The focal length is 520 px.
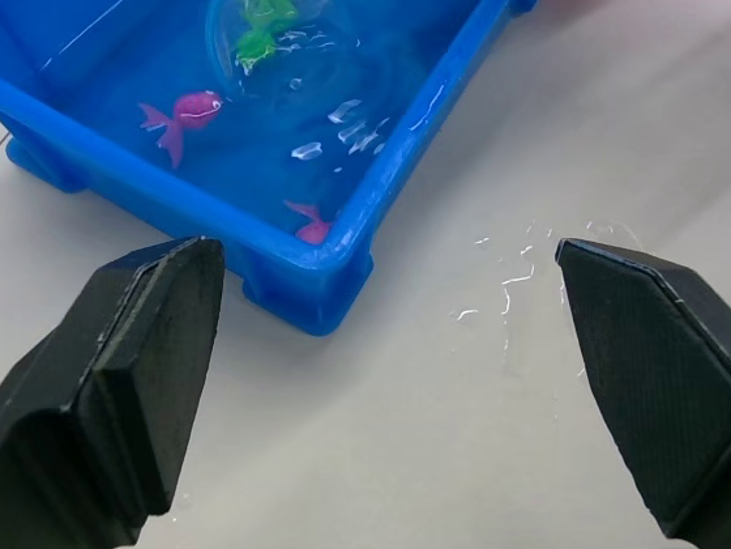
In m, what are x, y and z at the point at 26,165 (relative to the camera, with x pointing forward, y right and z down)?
(0.245, -0.165, -0.053)

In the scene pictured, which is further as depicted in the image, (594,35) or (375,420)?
(594,35)

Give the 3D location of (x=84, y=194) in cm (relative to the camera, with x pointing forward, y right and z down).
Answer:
(24.4, -13.6, -3.9)

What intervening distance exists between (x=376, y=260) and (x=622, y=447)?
0.169m

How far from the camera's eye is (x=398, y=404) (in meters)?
0.216

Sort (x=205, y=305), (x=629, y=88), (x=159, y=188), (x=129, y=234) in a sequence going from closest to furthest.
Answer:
1. (x=205, y=305)
2. (x=159, y=188)
3. (x=129, y=234)
4. (x=629, y=88)

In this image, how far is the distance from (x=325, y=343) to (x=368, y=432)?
1.65 inches

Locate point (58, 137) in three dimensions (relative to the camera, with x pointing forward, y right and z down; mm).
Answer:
(184, -112, -50)

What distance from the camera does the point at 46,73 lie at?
249 millimetres

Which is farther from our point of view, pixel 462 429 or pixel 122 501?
pixel 462 429

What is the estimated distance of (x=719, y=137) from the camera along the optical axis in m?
0.284

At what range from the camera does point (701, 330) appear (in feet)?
0.206

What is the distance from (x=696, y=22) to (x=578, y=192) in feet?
0.533

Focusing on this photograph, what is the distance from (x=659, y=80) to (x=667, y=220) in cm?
9.7

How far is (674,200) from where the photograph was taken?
0.265m

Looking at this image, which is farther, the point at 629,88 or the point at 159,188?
the point at 629,88

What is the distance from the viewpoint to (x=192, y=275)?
0.079 metres

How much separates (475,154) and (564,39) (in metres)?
0.108

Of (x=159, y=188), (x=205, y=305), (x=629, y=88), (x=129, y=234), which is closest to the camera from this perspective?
(x=205, y=305)

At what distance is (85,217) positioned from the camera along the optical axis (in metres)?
0.241

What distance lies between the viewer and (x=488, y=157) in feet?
0.878

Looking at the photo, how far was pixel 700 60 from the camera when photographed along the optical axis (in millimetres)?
308
